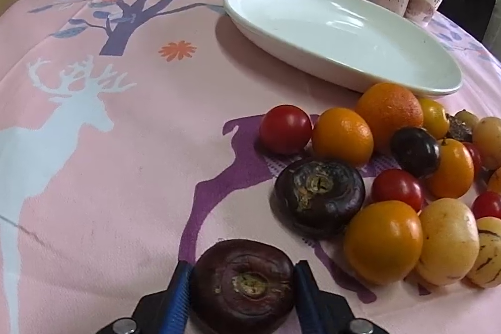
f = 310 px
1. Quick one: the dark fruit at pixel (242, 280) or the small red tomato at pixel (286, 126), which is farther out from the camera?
small red tomato
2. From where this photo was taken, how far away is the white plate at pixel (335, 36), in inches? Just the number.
11.3
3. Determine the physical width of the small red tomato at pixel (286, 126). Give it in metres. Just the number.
0.029
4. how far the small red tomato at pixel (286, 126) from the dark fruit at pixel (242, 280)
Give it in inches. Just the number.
3.5
